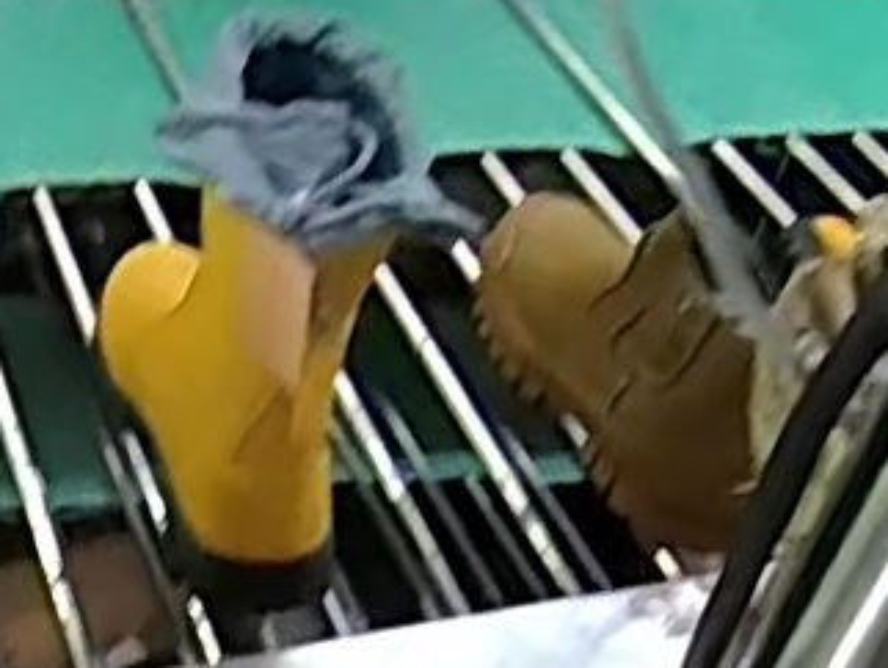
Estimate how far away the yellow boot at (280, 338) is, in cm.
84.7
